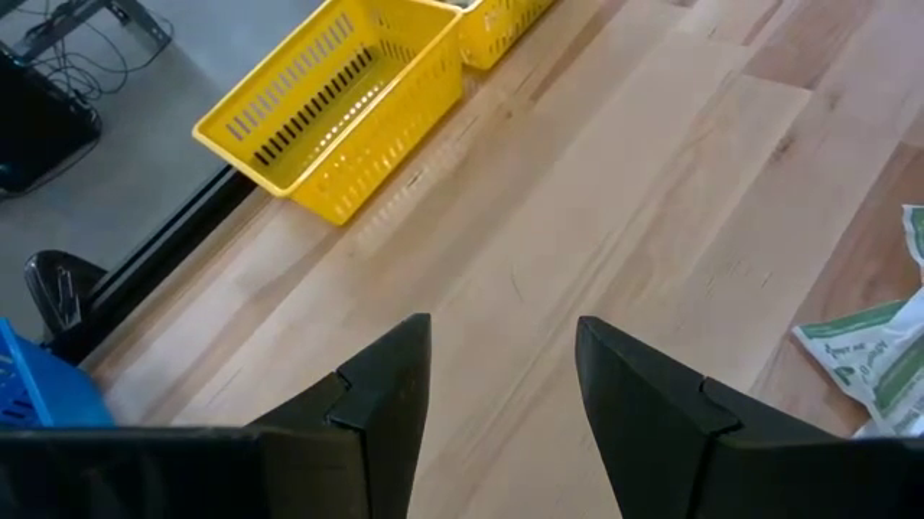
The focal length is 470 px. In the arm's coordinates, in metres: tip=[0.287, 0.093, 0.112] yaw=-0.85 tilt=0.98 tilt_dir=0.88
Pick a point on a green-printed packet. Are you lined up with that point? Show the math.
Green-printed packet: at (866, 353)
Spot straight below the gripper: (551, 454)
Error right in the image ≈ 0.125 m
Error up in the image ≈ 0.027 m
Image right, in the arm's axes = (cos(yaw), sin(yaw)) = (cos(-0.85), sin(-0.85)) = (0.660, -0.751)
Image up, in the arm's axes = (-sin(yaw), cos(yaw)) = (0.751, 0.660)
Move = error right × image right + error up × image up = 0.125 × (0.660, -0.751) + 0.027 × (0.751, 0.660) = (0.103, -0.076) m
Target = tip + move = (0.287, 0.093) + (0.103, -0.076) = (0.390, 0.017) m
Distance to move = √(0.103² + (-0.076)²) = 0.128 m
Lined up (within 0.02 m)? 0.128 ≥ 0.02, so no
